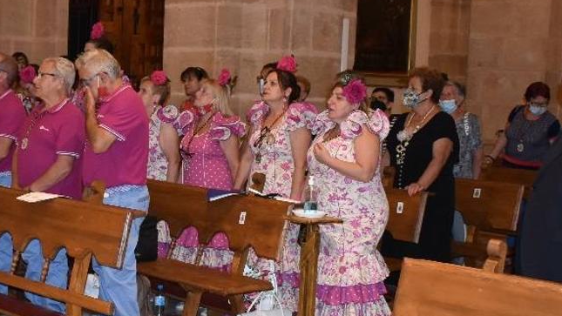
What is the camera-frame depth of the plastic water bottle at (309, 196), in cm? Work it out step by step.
Opposite edges: (308, 175), (311, 211)
Actual size across the view ≈ 19.9 cm
Apparent size = sqrt((311 - 308)^2 + (211 - 175)^2) = 36 px
Focal length ≈ 1140 px
Distance = focal length * actual size / apparent size = 1140 * 19.9 / 36 = 630.2 cm
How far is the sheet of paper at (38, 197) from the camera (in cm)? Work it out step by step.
Opposite edges: (16, 198), (58, 196)
Actual size across the view ≈ 22.8 cm
Apparent size = sqrt((58 - 16)^2 + (198 - 196)^2) = 42 px
Distance = focal length * actual size / apparent size = 1140 * 22.8 / 42 = 618.9 cm
